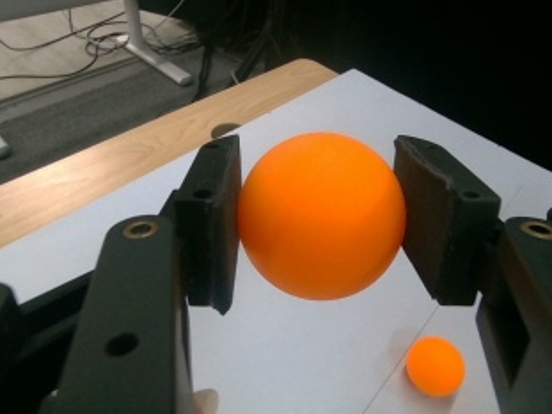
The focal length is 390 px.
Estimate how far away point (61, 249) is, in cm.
33.2
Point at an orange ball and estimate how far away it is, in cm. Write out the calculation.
Location: (435, 365)
Opposite edges: (407, 366), (464, 366)
Apparent size = 464 − 407 = 57 px
Actual size ≈ 3.9 cm
Distance = focal length × actual size / apparent size = 390 × 3.9 / 57 = 26.7 cm
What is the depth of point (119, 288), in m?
0.061
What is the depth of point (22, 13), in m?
1.443
